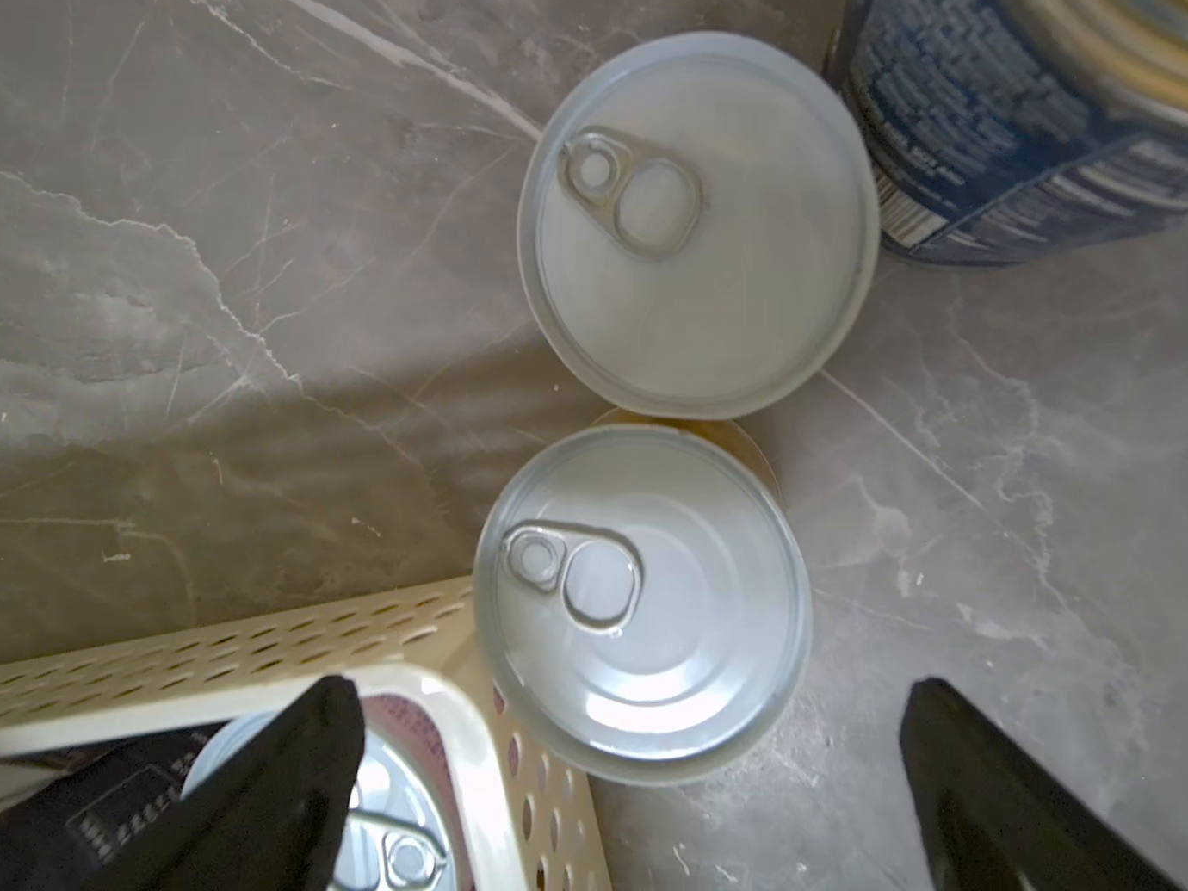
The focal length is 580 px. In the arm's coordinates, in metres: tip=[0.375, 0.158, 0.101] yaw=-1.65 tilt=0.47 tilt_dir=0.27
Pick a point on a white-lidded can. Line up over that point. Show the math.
White-lidded can: pixel (640, 580)
Spot straight below the gripper: (648, 614)
Gap right in the image ≈ -0.002 m
Gap up in the image ≈ 0.007 m
Image right, in the arm's axes = (cos(yaw), sin(yaw)) = (cos(-1.65), sin(-1.65)) = (-0.079, -0.997)
Image up, in the arm's axes = (-sin(yaw), cos(yaw)) = (0.997, -0.079)
Move = gap right × image right + gap up × image up = -0.002 × (-0.079, -0.997) + 0.007 × (0.997, -0.079) = (0.007, 0.001) m
Goal = tip + move = (0.375, 0.158) + (0.007, 0.001) = (0.382, 0.159) m
Length of the move = √(0.007² + 0.001²) = 0.007 m
Already lined up (within 0.02 m)? 0.007 < 0.02, so yes
